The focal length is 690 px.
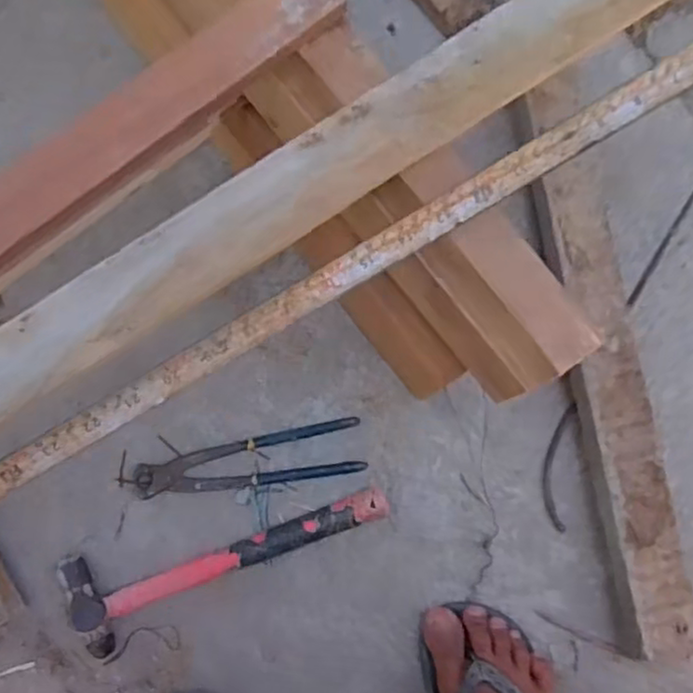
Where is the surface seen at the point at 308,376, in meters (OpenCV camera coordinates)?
(-0.040, 0.033, 0.682)

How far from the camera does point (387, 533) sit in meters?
0.657

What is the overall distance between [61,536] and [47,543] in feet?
0.047

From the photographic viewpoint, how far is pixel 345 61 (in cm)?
49.3

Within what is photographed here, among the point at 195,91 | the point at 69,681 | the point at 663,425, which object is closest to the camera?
the point at 195,91

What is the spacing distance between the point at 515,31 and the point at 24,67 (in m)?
0.493

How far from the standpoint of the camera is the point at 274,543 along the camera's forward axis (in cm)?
62.0

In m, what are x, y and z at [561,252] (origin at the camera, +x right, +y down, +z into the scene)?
(0.194, -0.079, 0.701)

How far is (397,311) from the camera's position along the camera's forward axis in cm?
61.0

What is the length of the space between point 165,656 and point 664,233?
63.6 cm

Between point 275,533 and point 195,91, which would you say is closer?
point 195,91

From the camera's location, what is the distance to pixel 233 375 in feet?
2.198

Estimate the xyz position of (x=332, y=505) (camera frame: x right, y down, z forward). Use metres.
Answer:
(-0.014, 0.152, 0.640)

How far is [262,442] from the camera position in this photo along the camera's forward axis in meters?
0.647

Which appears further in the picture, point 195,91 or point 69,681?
point 69,681

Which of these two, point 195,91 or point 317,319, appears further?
point 317,319

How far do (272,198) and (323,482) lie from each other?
31.5 cm

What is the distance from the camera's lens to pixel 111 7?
0.700 meters

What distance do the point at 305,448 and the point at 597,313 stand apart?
30.1 centimetres

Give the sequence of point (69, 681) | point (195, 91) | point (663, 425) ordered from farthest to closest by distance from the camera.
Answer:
point (663, 425)
point (69, 681)
point (195, 91)

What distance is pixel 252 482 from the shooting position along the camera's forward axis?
64.7cm

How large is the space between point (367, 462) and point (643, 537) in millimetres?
255

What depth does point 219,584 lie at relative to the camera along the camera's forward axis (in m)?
0.621
